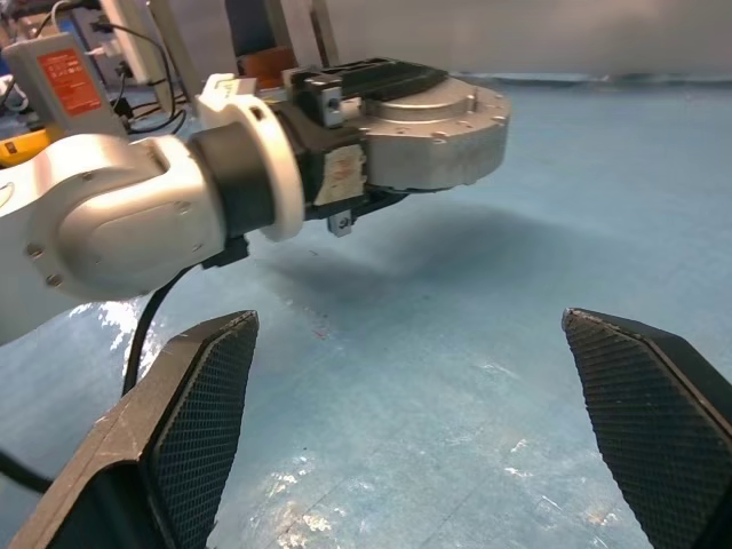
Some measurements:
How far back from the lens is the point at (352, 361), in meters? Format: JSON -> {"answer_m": 0.231}
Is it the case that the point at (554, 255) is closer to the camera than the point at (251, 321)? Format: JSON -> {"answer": false}
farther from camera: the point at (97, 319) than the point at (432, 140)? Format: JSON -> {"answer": true}
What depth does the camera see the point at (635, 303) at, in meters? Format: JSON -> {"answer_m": 0.221}
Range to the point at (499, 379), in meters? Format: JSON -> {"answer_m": 0.201}
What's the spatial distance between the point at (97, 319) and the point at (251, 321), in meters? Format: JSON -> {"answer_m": 0.286}
